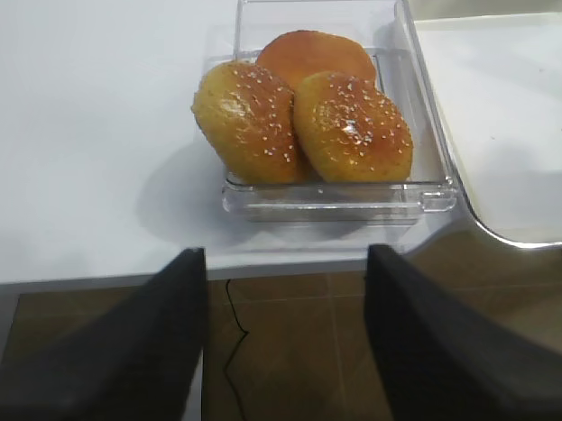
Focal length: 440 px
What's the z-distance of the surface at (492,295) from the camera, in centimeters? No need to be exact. Approx. 107cm
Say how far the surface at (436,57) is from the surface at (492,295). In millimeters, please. Approx. 843mm
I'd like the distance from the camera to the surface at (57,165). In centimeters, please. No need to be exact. Approx. 33cm
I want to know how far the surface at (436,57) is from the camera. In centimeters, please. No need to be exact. Approx. 39cm
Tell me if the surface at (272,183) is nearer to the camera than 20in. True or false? True
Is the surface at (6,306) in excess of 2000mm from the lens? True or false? False
